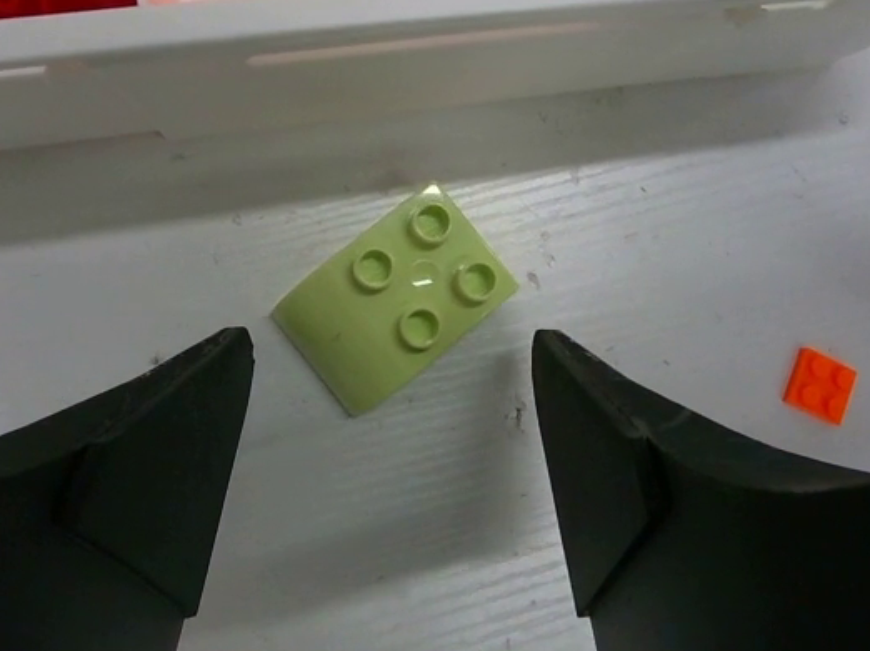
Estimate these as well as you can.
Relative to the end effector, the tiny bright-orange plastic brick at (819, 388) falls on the right.
